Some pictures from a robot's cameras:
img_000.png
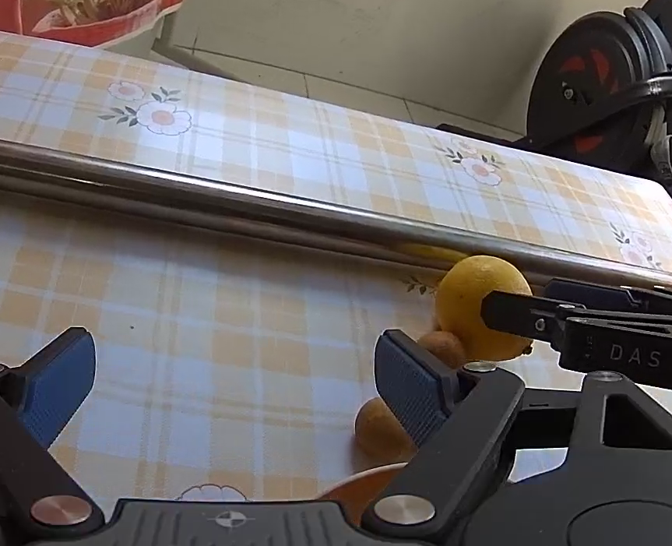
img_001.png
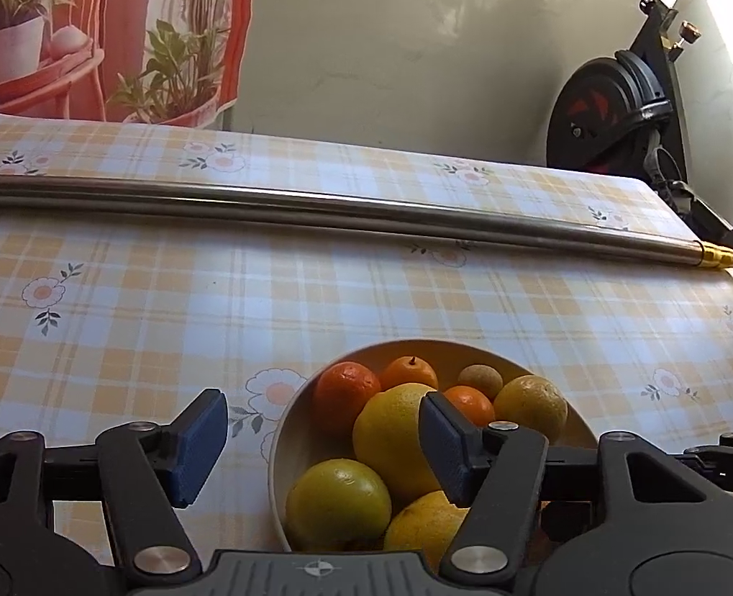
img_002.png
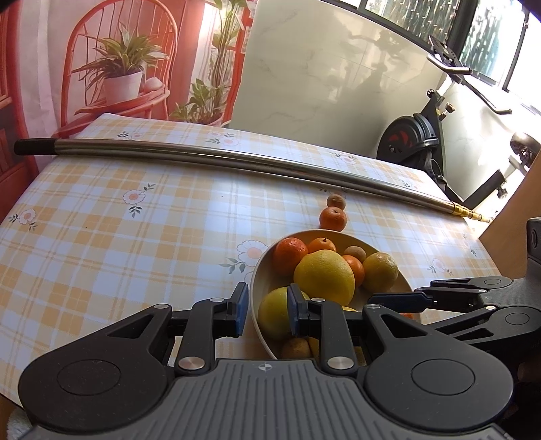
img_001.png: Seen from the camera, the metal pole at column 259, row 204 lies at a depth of 41.7 centimeters.
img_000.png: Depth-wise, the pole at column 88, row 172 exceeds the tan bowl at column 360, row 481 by 5.7 centimeters.
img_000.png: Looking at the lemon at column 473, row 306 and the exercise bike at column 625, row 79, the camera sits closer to the lemon.
